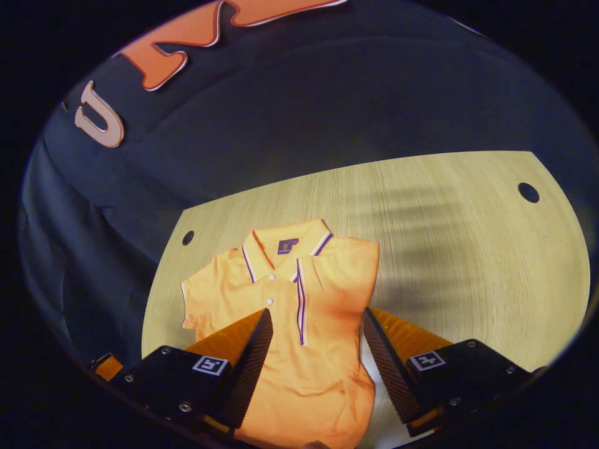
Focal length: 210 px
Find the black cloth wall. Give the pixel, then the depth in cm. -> (x=284, y=125), 30 centimeters
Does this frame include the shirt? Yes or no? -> yes
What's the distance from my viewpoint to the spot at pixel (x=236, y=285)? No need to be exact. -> approx. 34 centimeters
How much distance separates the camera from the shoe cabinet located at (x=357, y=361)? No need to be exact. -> not in view
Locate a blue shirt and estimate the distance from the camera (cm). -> not in this picture
